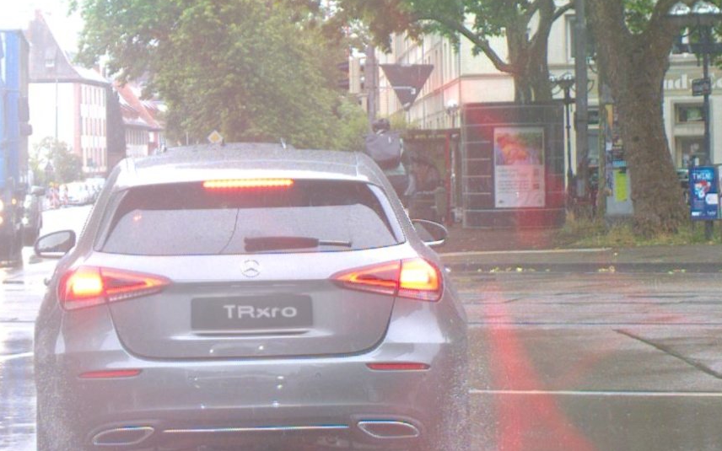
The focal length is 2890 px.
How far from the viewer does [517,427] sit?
36.4 ft

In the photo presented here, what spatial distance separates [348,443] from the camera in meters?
11.0

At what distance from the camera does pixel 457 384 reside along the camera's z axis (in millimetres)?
11048

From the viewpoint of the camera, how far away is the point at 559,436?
11055 millimetres

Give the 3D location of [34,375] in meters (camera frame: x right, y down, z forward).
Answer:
(-1.25, 0.57, 11.01)

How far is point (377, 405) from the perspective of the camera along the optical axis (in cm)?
1101

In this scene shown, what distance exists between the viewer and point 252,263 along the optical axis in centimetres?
1108

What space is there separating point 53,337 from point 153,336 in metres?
0.39

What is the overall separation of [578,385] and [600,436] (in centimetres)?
23

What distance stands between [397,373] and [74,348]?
4.11 feet

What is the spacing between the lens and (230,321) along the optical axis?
11147 millimetres

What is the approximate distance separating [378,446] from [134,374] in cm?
97

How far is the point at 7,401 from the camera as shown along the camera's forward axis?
11003 millimetres

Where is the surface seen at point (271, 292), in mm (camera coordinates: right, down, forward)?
(-344, 256, 11080)

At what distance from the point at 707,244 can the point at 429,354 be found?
3365 centimetres

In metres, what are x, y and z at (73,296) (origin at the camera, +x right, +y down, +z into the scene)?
(-1.10, 0.27, 11.07)

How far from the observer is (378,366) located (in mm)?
11078

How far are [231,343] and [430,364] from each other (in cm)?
77
